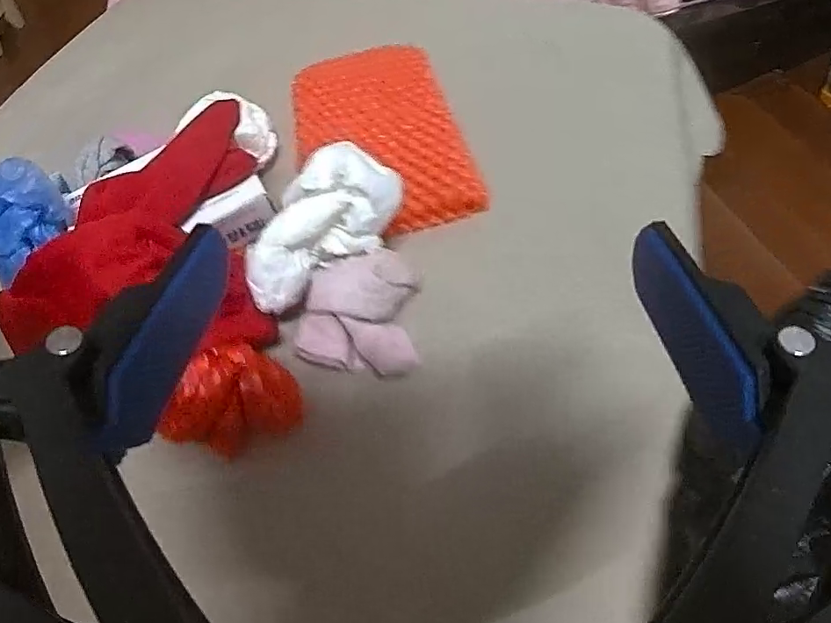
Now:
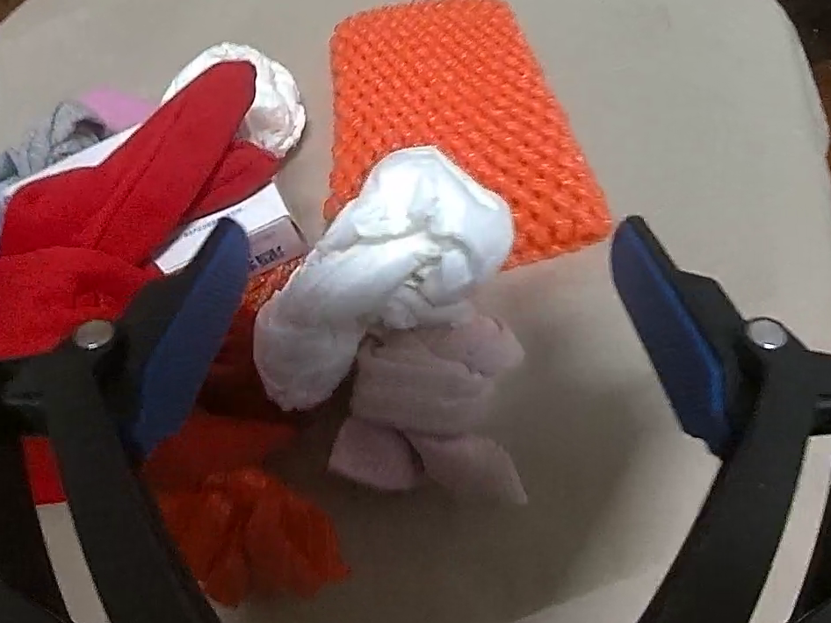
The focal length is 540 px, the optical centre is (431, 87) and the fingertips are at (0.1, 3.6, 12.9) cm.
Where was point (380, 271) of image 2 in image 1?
[319, 214]
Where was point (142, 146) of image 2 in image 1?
[168, 157]
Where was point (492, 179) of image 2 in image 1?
[402, 169]
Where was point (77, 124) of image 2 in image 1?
[115, 150]
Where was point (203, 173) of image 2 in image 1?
[210, 169]
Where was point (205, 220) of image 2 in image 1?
[213, 200]
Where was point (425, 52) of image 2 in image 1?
[359, 89]
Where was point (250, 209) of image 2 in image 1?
[242, 190]
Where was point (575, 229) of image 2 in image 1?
[459, 199]
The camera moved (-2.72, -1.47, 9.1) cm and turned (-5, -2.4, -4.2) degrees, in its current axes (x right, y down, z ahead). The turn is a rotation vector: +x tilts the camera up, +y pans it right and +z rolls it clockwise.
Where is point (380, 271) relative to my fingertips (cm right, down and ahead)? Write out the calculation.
Same point in image 1: (319, 214)
Lens distortion: small
Corrected for the turn = (319, 214) rotated by (5, 2.4, 4.2) degrees = (337, 157)
Parallax in y = 157 - 271 = -114 px
Pixels from centre = 157 - 87 = 70 px
Depth = (focal length * move down - pixels from centre * move ahead) / parallax = (540 * (-1.47) - 70 * 9.1) / (-114) = (-793.8 - 637) / (-114) = -1430.8 / (-114) = 12.6 cm
Right of the camera: about -1.2 cm
Down from the camera: about 4.5 cm
From the fingertips = (right, down, depth) - fingertips = (-1.2, 4.5, 12.6) - (0.1, 3.6, 12.9) = (-1.3, 0.9, -0.3) cm
Between the fingers? yes
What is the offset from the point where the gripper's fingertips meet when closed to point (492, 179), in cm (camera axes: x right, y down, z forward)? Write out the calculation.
Same point in image 1: (402, 169)
Lens distortion: small
Corrected for the turn = (402, 169) rotated by (5, 2.4, 4.2) degrees = (421, 120)
Parallax in x = 421 - 492 = -71 px
Pixels from centre = 421 - 431 = -10 px
Depth = (focal length * move right - pixels from centre * move ahead) / parallax = (540 * (-2.72) - (-10) * 9.1) / (-71) = (-1468.8 - (-91)) / (-71) = -1377.8 / (-71) = 19.4 cm
Right of the camera = (x - centre x) * depth / focal length = (492 - 431) * 19.4 / 540 = 2.2 cm
Down from the camera = (y - centre y) * depth / focal length = (179 - 87) * 19.4 / 540 = 3.3 cm
From the fingertips = (right, down, depth) - fingertips = (2.2, 3.3, 19.4) - (0.1, 3.6, 12.9) = (2.1, -0.3, 6.5) cm
Between the fingers? no
